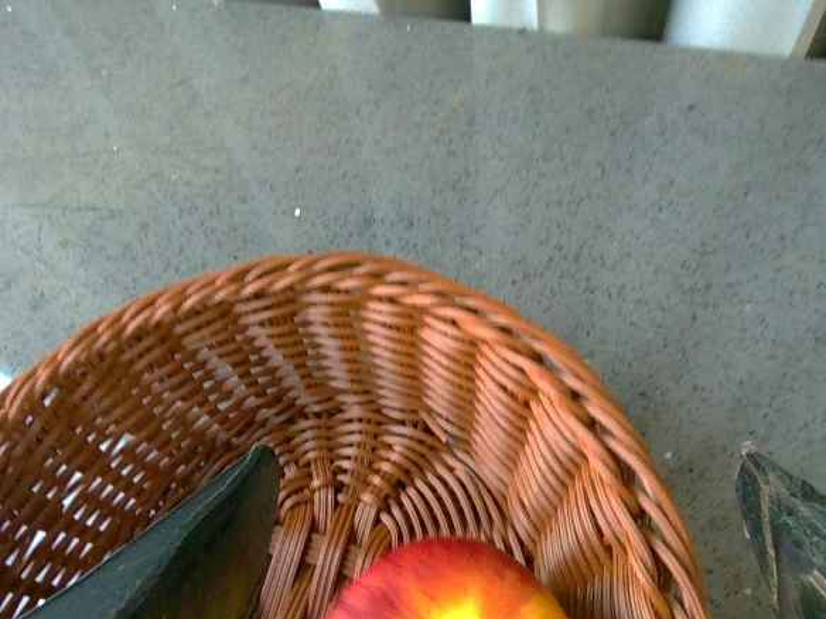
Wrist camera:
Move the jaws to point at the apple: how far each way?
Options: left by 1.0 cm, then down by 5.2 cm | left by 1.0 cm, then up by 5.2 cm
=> left by 1.0 cm, then down by 5.2 cm
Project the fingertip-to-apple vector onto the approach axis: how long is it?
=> 0.8 cm
